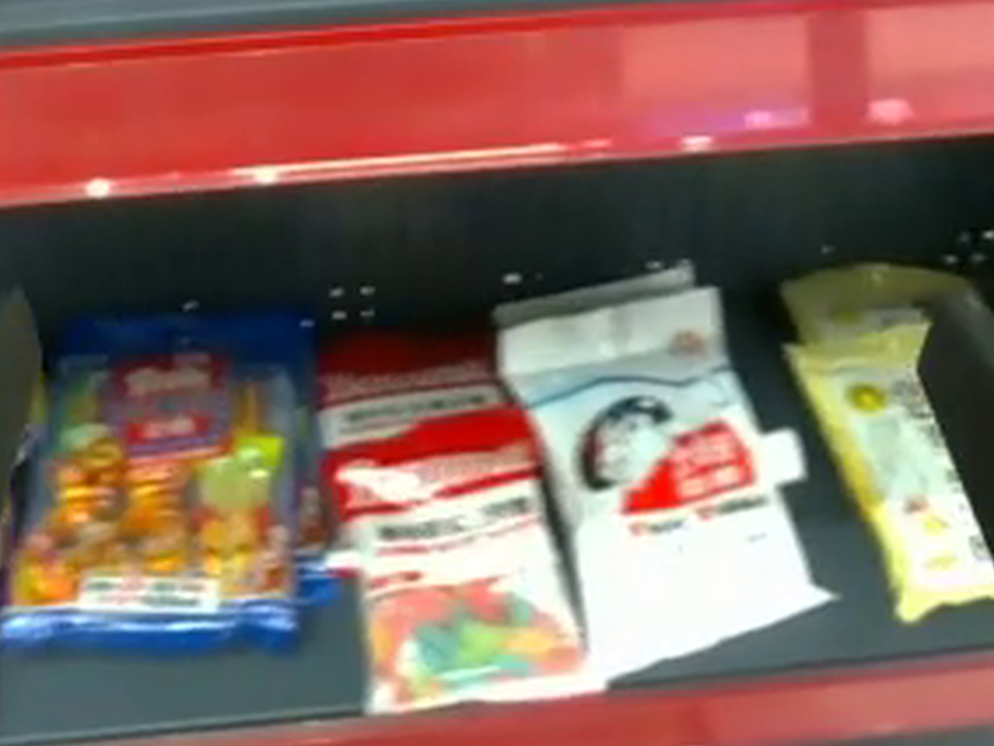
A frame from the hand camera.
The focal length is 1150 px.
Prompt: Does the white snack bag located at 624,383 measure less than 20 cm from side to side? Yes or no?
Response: Yes.

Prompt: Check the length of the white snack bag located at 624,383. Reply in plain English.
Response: 20.5 cm.

